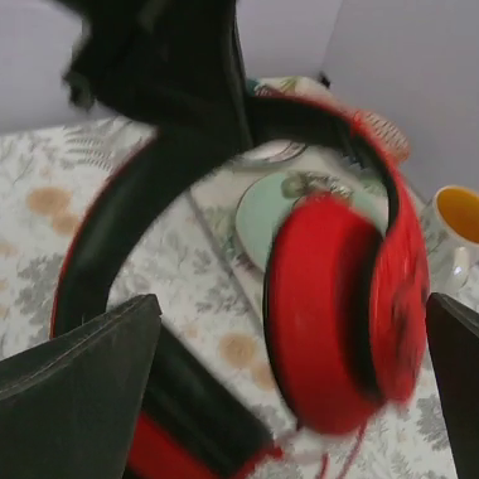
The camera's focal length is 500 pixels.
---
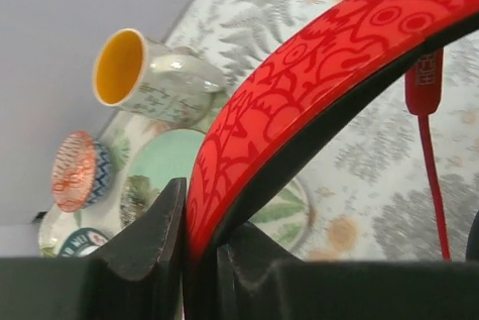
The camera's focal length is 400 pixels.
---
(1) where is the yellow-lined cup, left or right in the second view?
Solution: Left
